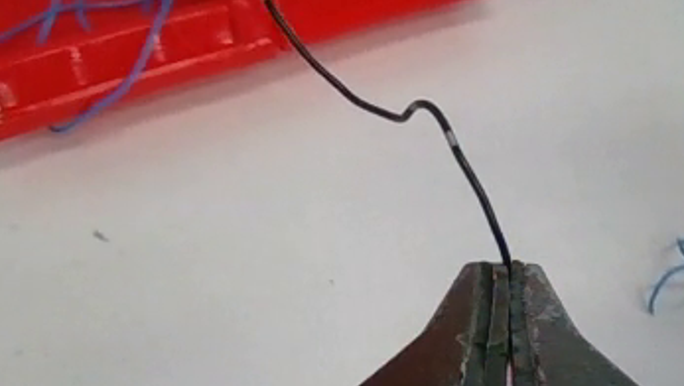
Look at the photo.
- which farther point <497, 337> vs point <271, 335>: point <271, 335>
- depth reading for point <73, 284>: 14 inches
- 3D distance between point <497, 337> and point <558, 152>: 12 inches
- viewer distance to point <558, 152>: 15 inches
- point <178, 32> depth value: 14 inches
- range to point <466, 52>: 16 inches
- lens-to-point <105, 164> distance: 15 inches
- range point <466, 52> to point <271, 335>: 7 inches
